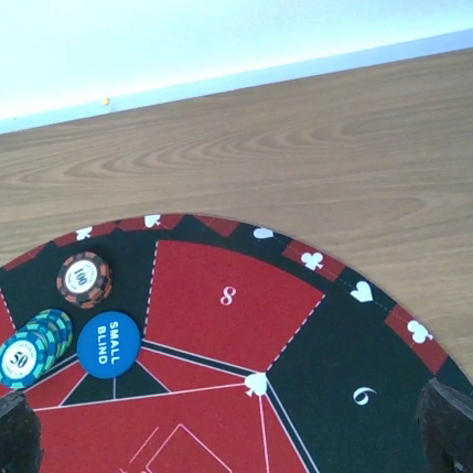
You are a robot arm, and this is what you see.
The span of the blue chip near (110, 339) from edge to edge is 4.7 centimetres.
